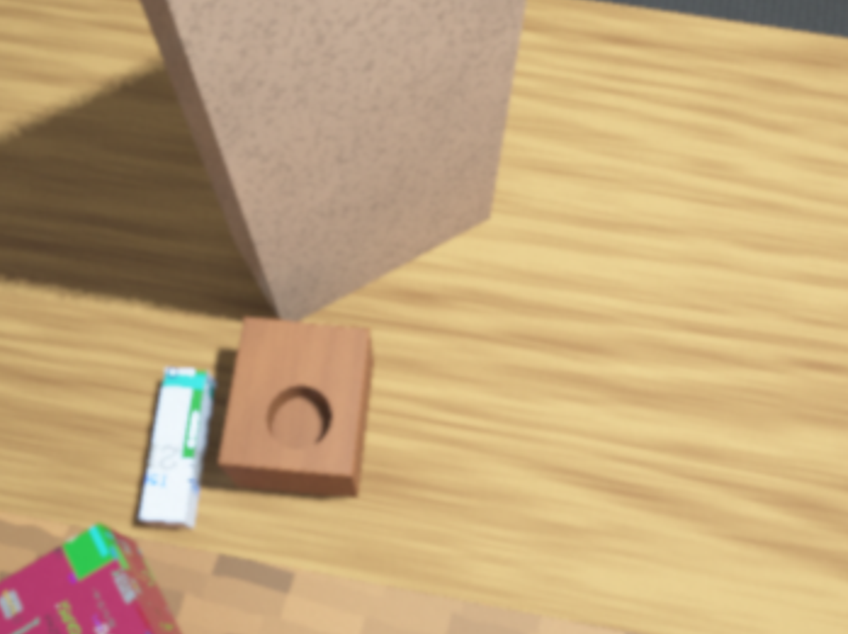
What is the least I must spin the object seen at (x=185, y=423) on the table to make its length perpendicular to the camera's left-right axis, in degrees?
about 2°

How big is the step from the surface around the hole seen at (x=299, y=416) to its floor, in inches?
about 0.6 inches

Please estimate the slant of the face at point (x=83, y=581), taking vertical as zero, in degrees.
about 90°

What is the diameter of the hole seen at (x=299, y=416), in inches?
about 1.0 inches

